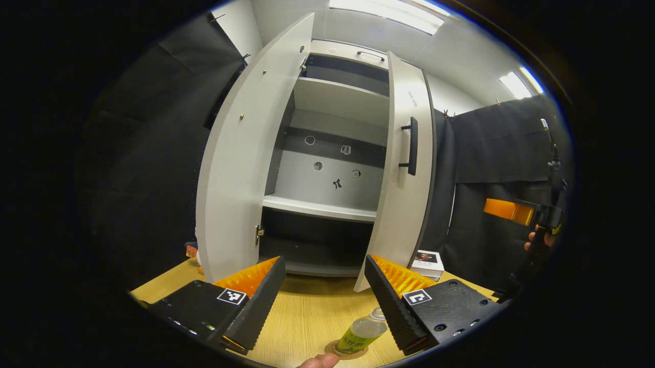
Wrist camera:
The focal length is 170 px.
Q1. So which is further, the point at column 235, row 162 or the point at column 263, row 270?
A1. I think the point at column 235, row 162.

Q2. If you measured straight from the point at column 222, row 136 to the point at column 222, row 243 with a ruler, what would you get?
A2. Somewhere around 15.0 centimeters.

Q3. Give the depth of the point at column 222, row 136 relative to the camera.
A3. I'd estimate 13.9 centimeters.

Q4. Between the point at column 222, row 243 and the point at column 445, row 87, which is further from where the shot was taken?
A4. The point at column 445, row 87, I'd say.

